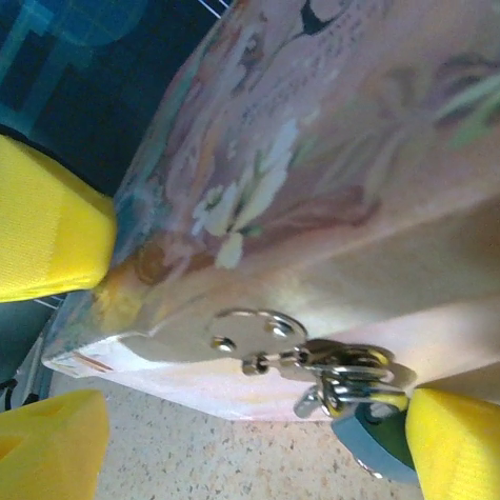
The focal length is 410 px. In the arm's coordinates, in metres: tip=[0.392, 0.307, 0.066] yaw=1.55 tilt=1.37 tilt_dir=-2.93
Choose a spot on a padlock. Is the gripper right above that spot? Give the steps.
Padlock: pixel (370, 452)
Where the gripper would land: (398, 468)
Offset right in the image ≈ 0.011 m, after correcting for the viewing angle (in raw pixels, the point is left of the landing spot)
Offset up in the image ≈ -0.007 m, after correcting for the viewing angle (in raw pixels, the point is above the landing spot)
Image right, in the arm's axes = (cos(yaw), sin(yaw)) = (cos(1.55), sin(1.55)) = (0.021, 1.000)
Image up, in the arm's axes = (-sin(yaw), cos(yaw)) = (-1.000, 0.021)
Move = offset right × image right + offset up × image up = 0.011 × (0.021, 1.000) + (-0.007) × (-1.000, 0.021) = (0.007, 0.011) m
New position = tip + move = (0.392, 0.307) + (0.007, 0.011) = (0.399, 0.318) m
Length of the move = √(0.007² + 0.011²) = 0.013 m
Lined up (within 0.02 m)? 0.013 < 0.02, so yes
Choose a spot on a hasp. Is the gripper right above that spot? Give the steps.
Hasp: pixel (254, 332)
Where the gripper would land: (398, 468)
Offset right in the image ≈ 0.021 m, after correcting for the viewing angle (in raw pixels, the point is left of the landing spot)
Offset up in the image ≈ 0.000 m
Image right, in the arm's axes = (cos(yaw), sin(yaw)) = (cos(1.55), sin(1.55)) = (0.021, 1.000)
Image up, in the arm's axes = (-sin(yaw), cos(yaw)) = (-1.000, 0.021)
Move = offset right × image right + offset up × image up = 0.021 × (0.021, 1.000) + 0.000 × (-1.000, 0.021) = (0.000, 0.021) m
New position = tip + move = (0.392, 0.307) + (0.000, 0.021) = (0.392, 0.328) m
Length of the move = √(0.000² + 0.021²) = 0.021 m
Lined up (within 0.02 m)? 0.021 ≥ 0.02, so no
